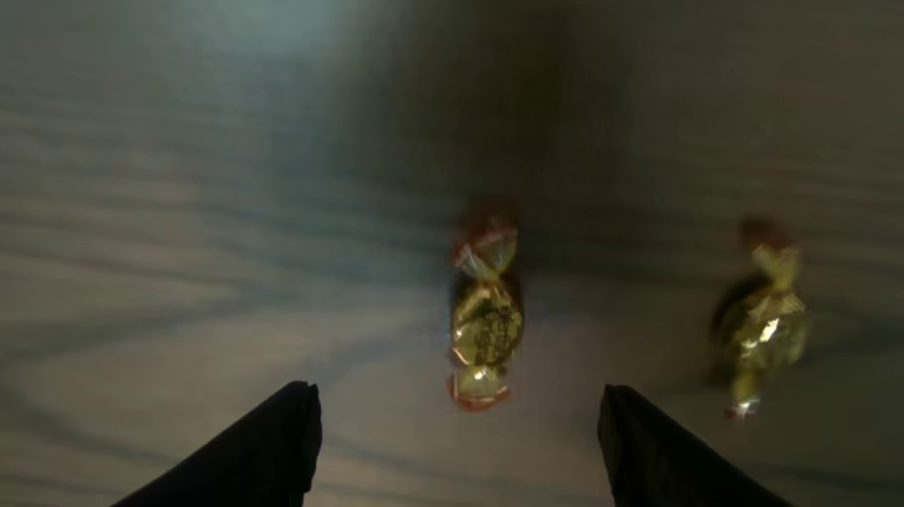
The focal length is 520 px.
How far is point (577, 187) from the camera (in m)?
0.136
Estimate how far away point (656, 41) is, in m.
0.123
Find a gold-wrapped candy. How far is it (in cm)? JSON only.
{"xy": [765, 318], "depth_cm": 14.4}
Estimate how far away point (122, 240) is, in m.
0.138
